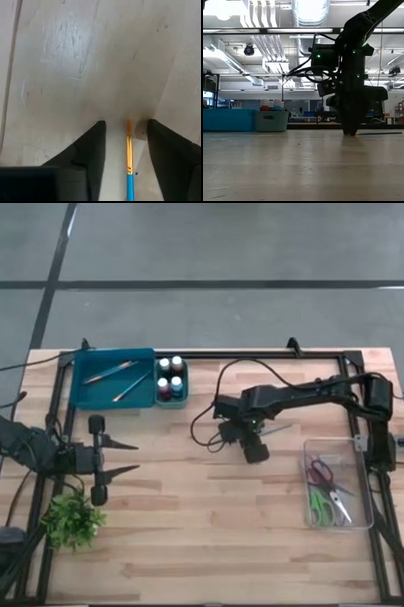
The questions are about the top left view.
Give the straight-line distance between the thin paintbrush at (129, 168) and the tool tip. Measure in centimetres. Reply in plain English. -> The gap between the jaw tips and the thin paintbrush at (129, 168) is about 2.5 centimetres.
